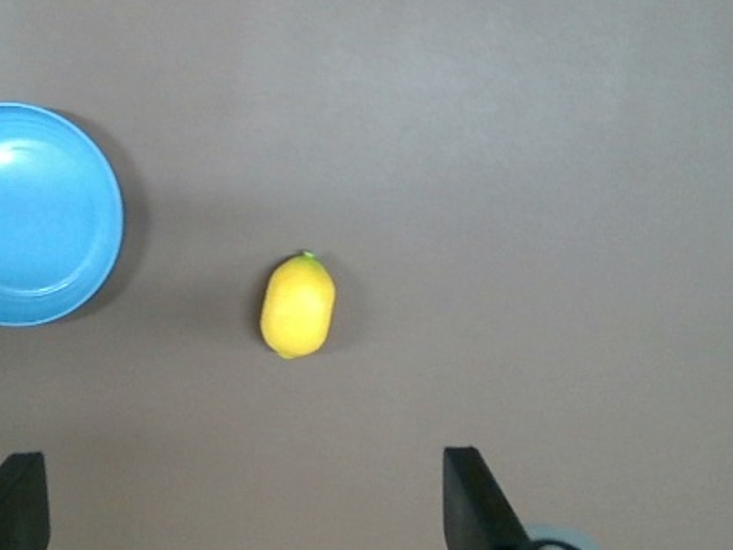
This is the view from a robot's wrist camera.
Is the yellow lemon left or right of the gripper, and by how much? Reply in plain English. Measured left/right from the fingertips, the yellow lemon sits 19 mm right.
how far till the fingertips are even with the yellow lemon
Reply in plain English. Projected onto the approach axis, the distance from the fingertips to the yellow lemon comes to 385 mm.
